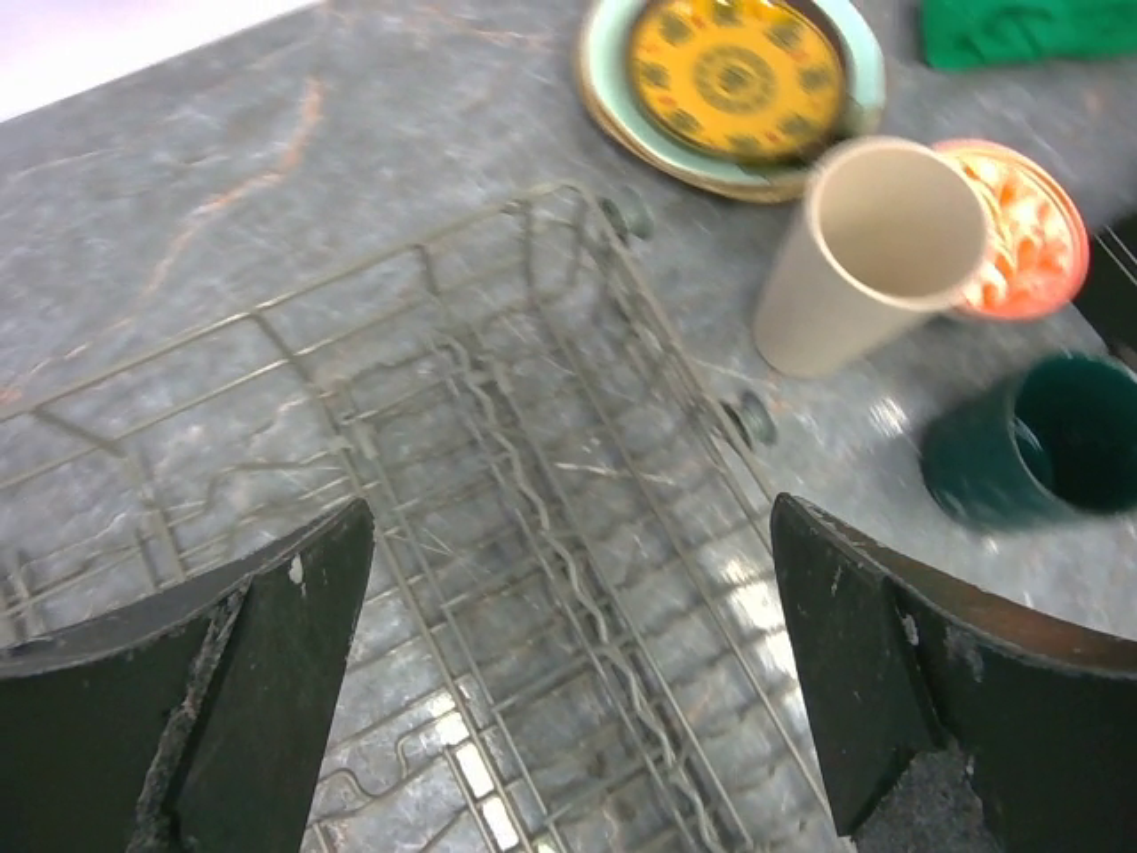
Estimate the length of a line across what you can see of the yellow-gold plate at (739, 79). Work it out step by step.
Physical span ≈ 14.4 cm
Edges: (631, 81), (846, 81)
Apparent span = 846 − 631 = 215 px
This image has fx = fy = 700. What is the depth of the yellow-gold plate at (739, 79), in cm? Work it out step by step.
Depth = focal length × physical span ÷ apparent span = 700 × 14.4 ÷ 215 = 46.9 cm
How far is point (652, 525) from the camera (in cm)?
39.6
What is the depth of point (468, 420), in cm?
40.4
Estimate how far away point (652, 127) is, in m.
0.434
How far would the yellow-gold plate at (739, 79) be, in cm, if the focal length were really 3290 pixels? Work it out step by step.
Depth = focal length × physical span ÷ apparent span = 3290 × 14.4 ÷ 215 = 220.4 cm
